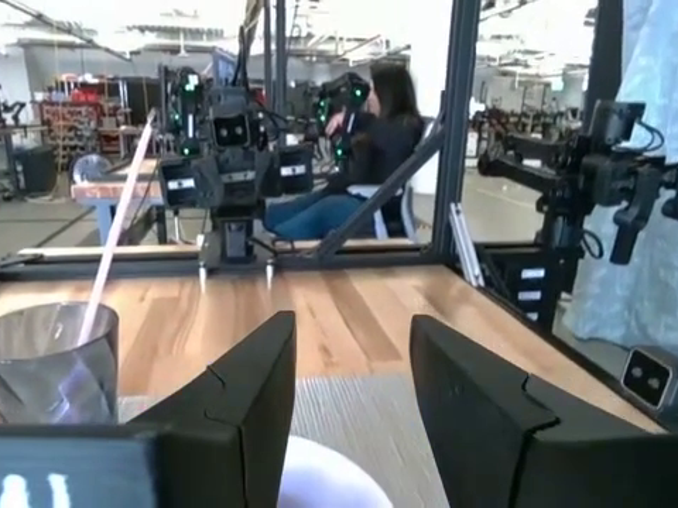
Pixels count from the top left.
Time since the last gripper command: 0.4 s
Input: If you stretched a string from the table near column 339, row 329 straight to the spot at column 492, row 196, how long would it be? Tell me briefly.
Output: Looks like 3.26 m.
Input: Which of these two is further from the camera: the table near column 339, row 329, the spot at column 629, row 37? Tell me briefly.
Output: Looks like the spot at column 629, row 37.
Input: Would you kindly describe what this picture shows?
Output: A black two-fingered gripper reaches over a tabletop with a grey mat, a pale rounded dish and a dark clear cup holding a straw, with robot arms and a seated person in a workshop behind.
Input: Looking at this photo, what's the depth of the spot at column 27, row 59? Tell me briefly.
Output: 3.68 m from the camera.
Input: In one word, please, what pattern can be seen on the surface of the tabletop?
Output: Woodgrain
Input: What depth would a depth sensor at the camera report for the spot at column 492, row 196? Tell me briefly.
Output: Close to 3.52 m.
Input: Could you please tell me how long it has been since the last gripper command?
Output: 0.4 s
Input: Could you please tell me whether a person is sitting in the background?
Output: Yes, a person is sitting in the background.
